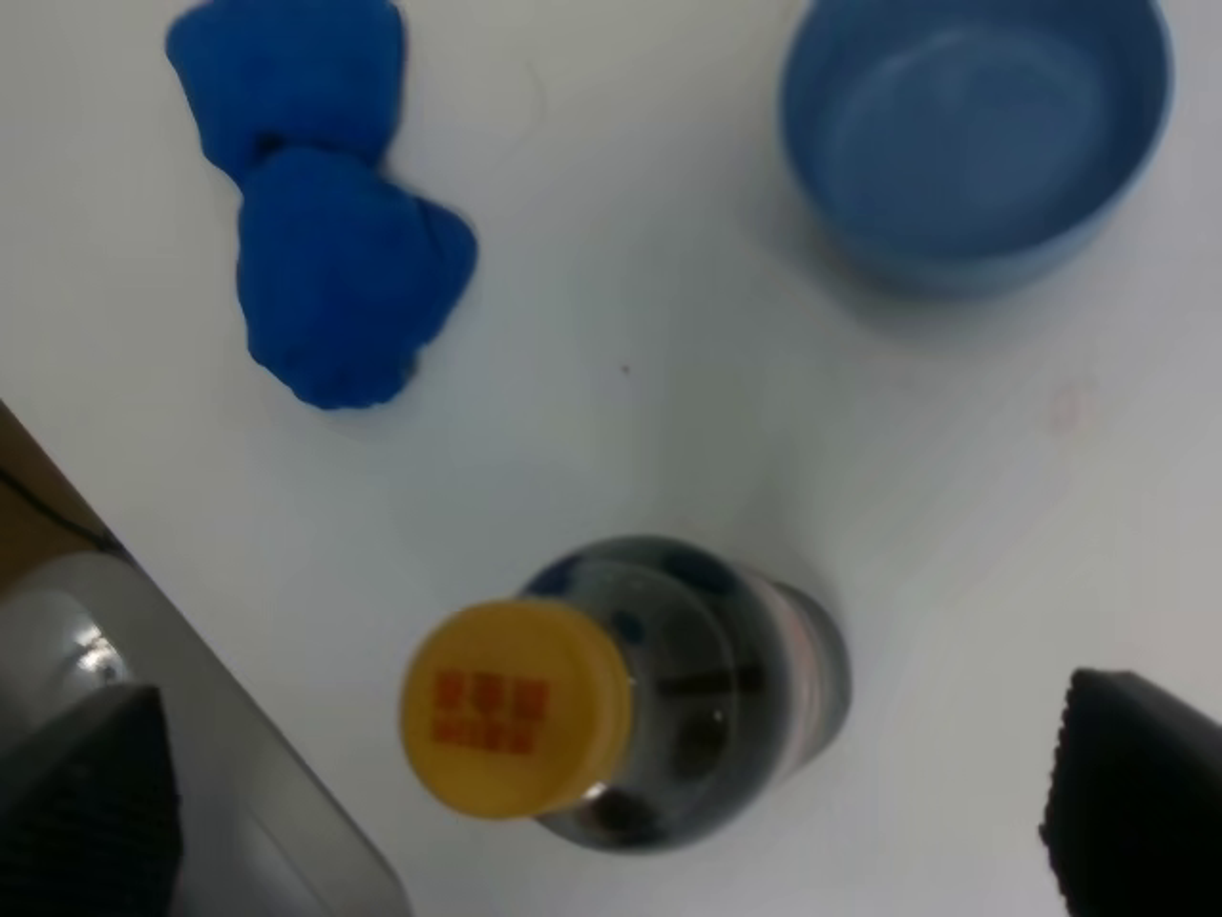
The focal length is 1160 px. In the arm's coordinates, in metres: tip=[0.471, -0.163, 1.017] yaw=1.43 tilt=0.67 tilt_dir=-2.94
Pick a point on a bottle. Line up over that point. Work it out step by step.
Bottle: pixel (631, 717)
Spot straight below the gripper: (742, 740)
Gap right in the picture ≈ -0.012 m
Gap up in the picture ≈ 0.003 m
Picture right, in the arm's axes = (cos(yaw), sin(yaw)) = (cos(1.43), sin(1.43)) = (0.140, 0.990)
Picture up, in the arm's axes = (-sin(yaw), cos(yaw)) = (-0.990, 0.140)
Move = gap right × picture right + gap up × picture up = -0.012 × (0.140, 0.990) + 0.003 × (-0.990, 0.140) = (-0.005, -0.011) m
Target = tip + move = (0.471, -0.163) + (-0.005, -0.011) = (0.466, -0.174) m
Length of the move = √((-0.005)² + (-0.011)²) = 0.012 m
Lined up before moving (within 0.02 m)? 0.012 < 0.02, so yes
